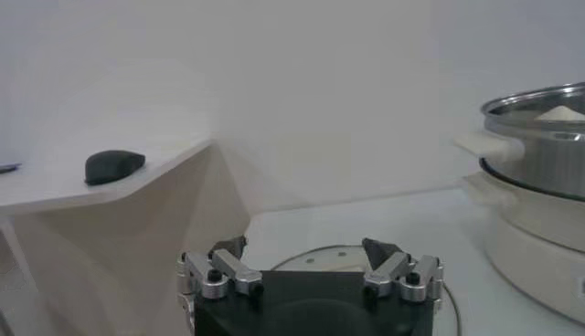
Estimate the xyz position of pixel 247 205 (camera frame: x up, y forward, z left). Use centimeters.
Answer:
(-9.2, 75.4, 11.7)

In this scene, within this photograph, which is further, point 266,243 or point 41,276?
point 41,276

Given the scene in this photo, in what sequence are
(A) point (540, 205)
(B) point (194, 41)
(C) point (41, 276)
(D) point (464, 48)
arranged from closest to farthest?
(A) point (540, 205)
(D) point (464, 48)
(B) point (194, 41)
(C) point (41, 276)

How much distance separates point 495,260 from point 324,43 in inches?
19.06

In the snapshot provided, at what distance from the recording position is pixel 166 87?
677 millimetres

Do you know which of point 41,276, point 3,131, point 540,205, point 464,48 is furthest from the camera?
point 41,276

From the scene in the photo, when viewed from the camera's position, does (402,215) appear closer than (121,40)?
Yes

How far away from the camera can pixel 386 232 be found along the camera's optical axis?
560 millimetres

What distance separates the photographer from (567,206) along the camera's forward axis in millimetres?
289

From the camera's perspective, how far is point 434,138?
2.130 feet

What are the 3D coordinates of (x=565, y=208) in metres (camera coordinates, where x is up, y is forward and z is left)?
(-0.038, 0.290, -0.265)

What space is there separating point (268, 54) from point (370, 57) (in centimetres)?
21.2

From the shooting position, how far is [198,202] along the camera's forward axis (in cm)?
76.7

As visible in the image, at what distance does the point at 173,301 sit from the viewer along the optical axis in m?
0.89

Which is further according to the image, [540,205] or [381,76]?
[381,76]

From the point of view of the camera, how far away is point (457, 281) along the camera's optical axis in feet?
1.35

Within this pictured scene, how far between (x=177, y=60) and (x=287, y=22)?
9.96 inches

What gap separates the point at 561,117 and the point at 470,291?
262 mm

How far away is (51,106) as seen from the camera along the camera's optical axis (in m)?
0.72

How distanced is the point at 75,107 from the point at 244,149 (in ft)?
1.39

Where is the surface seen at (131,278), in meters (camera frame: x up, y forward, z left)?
(-0.323, 0.878, 0.479)

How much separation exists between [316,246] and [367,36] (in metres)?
0.42

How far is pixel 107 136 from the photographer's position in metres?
0.73
